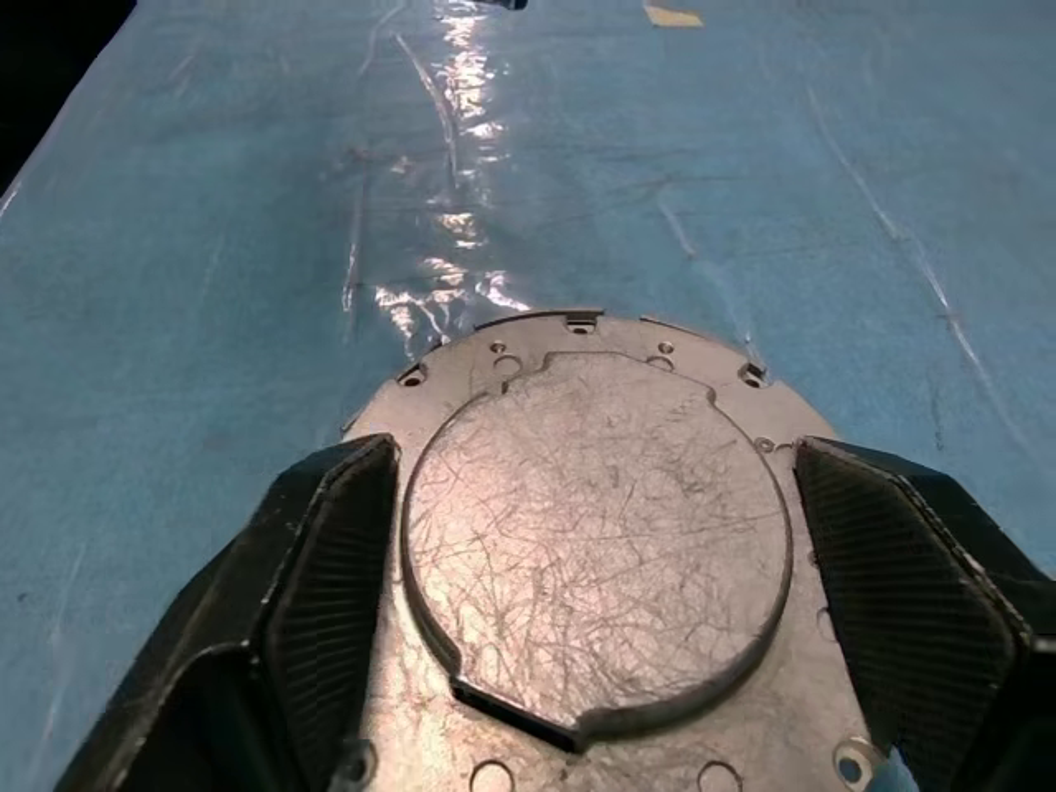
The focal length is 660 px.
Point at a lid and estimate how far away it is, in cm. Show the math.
Position in the image: (594, 527)
Opposite edges: (391, 566), (808, 545)
Size in the image = √((808 − 391)² + (566 − 545)²) = 418 px
Real size ≈ 5.9 cm
Depth = focal length × real size / size in the image = 660 × 5.9 / 418 = 9.3 cm
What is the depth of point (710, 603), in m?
0.082
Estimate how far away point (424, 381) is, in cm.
11.7
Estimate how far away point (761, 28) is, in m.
0.315
